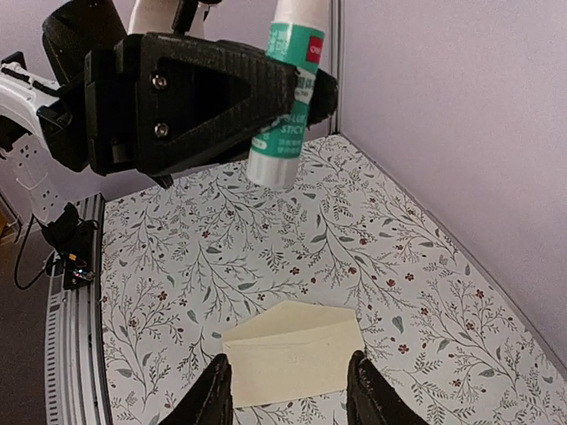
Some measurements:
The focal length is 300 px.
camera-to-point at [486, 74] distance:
39.0 cm.
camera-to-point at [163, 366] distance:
41.3 cm.
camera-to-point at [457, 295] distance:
47.3 cm.
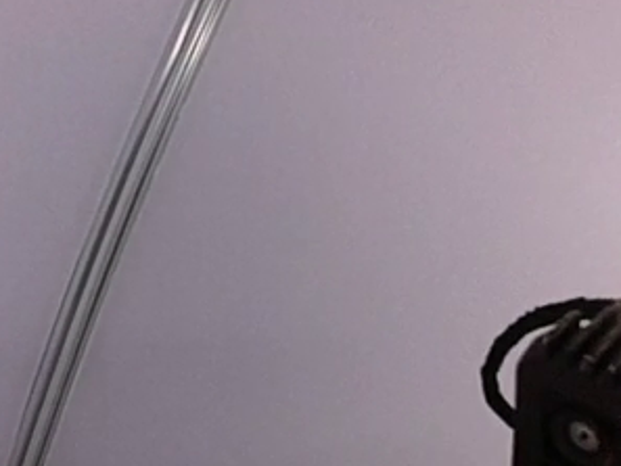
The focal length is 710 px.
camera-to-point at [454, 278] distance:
63.0 cm.
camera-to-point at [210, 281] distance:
70.6 cm.
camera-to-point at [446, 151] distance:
64.5 cm.
